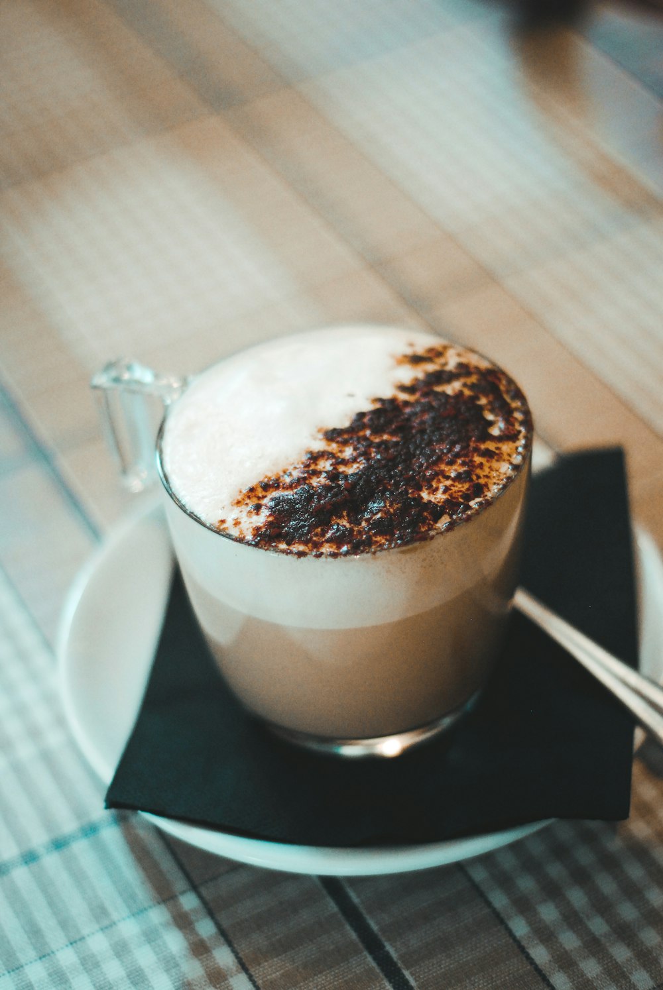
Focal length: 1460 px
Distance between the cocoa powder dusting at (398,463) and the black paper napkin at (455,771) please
0.075 meters.
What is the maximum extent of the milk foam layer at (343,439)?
0.083 meters.
